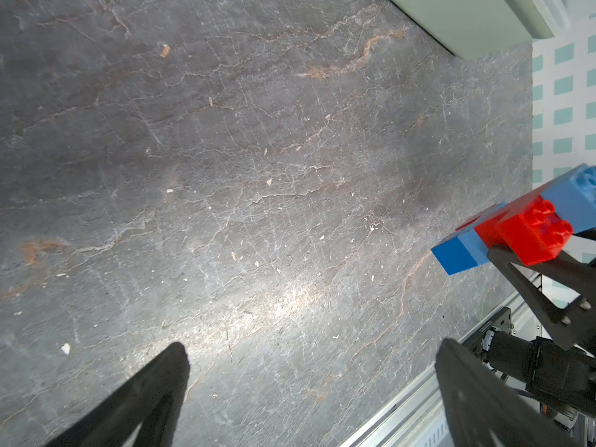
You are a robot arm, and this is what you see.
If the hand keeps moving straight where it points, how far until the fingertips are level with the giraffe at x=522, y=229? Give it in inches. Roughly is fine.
3 inches
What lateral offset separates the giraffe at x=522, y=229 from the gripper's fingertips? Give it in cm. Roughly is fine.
15 centimetres right
